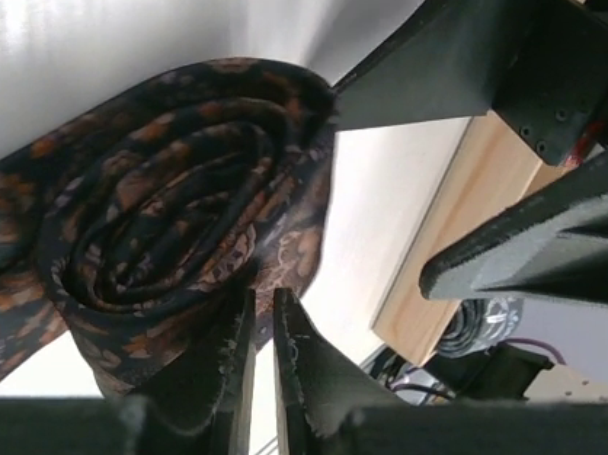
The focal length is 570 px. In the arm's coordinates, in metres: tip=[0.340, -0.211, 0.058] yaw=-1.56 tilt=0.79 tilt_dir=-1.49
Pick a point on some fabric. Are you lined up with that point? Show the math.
Fabric: pixel (181, 192)
Spot straight below the gripper: (148, 199)
Offset right in the picture: about -0.007 m, after correcting for the viewing angle (in raw pixels, the point is right of the landing spot)
Offset up in the picture: about 0.028 m
Picture right, in the arm's axes = (cos(yaw), sin(yaw)) = (cos(-1.56), sin(-1.56)) = (0.011, -1.000)
Picture up, in the arm's axes = (-sin(yaw), cos(yaw)) = (1.000, 0.011)
Move = offset right * picture right + offset up * picture up = -0.007 * (0.011, -1.000) + 0.028 * (1.000, 0.011) = (0.028, 0.007) m
Target = tip + move = (0.340, -0.211) + (0.028, 0.007) = (0.368, -0.204) m
Distance to move = sqrt(0.028^2 + 0.007^2) = 0.029 m
Lined up (within 0.02 m)? 0.029 >= 0.02, so no
